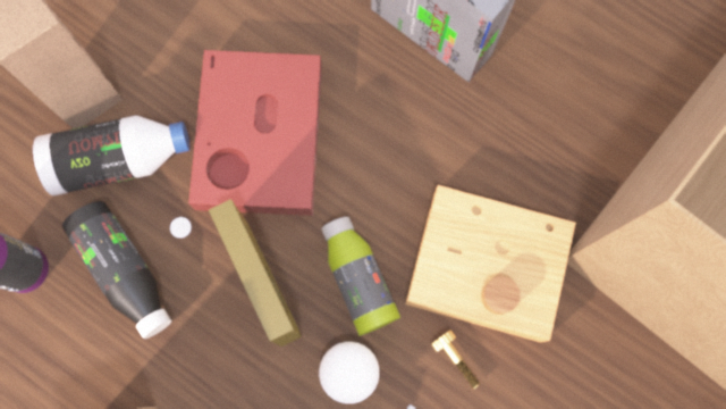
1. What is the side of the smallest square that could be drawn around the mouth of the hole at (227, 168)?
~4.4 centimeters
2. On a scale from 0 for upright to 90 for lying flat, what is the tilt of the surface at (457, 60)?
~0°
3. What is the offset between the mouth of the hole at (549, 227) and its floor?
~1.0 centimeters
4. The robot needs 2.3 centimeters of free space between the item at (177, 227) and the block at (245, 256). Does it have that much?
yes
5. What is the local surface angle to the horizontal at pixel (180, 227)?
~0°
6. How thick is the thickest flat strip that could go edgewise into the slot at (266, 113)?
~2.3 centimeters
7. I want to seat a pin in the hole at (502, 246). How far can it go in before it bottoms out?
~0.4 centimeters
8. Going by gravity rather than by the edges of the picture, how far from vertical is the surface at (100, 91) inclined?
~0°
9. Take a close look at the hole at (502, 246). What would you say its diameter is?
~1.5 centimeters
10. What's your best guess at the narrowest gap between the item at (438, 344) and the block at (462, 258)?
~1.4 centimeters
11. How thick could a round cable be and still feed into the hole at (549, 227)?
~0.9 centimeters
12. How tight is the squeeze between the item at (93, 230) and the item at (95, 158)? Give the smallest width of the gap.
~1.8 centimeters
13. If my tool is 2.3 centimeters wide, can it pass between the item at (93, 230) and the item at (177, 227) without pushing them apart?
yes
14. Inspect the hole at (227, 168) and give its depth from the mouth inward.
~2.2 centimeters
